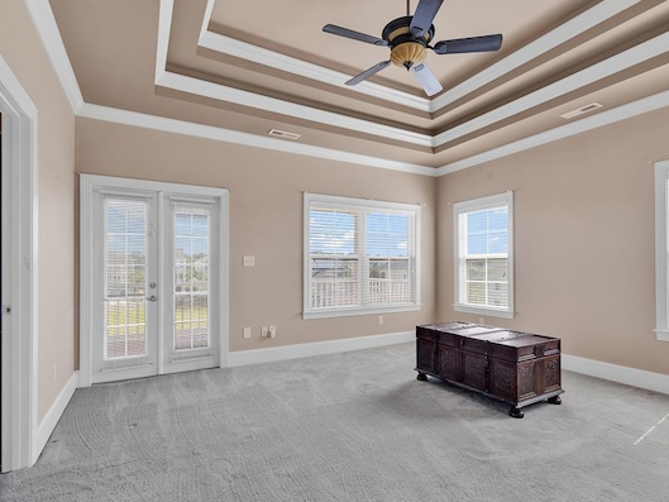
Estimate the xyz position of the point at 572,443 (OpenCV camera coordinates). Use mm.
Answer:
(1646, 1328, 2740)

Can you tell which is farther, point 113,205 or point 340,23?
point 113,205

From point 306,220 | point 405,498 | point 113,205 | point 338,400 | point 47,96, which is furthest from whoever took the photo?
point 306,220

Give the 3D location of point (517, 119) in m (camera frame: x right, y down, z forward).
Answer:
(2.06, -1.48, 4.46)

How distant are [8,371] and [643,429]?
170 inches

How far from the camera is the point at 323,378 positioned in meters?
4.43

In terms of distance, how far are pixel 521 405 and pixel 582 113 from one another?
3.08m

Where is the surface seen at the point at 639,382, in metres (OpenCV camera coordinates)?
(3.00, 1.29, 3.85)

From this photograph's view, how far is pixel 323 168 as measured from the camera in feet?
18.5

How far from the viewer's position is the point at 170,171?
472 centimetres

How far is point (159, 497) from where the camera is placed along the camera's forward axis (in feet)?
7.57

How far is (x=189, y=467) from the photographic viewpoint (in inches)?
103

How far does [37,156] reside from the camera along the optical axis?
2.81 meters

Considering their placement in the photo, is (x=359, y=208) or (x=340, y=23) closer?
(x=340, y=23)

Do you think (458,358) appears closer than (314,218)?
Yes

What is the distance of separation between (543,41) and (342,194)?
3.01 meters

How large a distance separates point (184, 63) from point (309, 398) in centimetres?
336

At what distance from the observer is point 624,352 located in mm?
4007

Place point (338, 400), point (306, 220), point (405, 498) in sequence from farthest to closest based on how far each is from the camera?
point (306, 220) → point (338, 400) → point (405, 498)

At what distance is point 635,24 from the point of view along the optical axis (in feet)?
10.1

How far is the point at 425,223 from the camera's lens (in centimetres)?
652

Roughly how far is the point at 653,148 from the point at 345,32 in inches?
125

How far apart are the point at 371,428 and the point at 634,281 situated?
303cm
